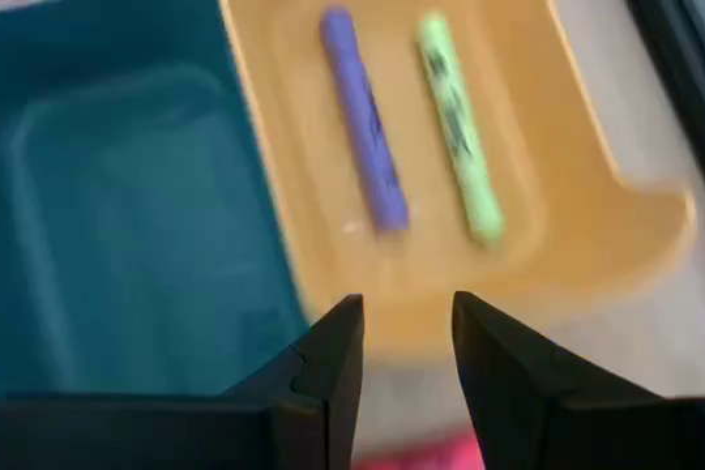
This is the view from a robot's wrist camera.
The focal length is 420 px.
Report fingertip-to-teal bin at (114, 195) range. -> 17.7 centimetres
Report fingertip-to-lime green marker at (458, 127) range. -> 13.9 centimetres
Report fingertip-to-purple marker at (364, 118) range. -> 13.3 centimetres
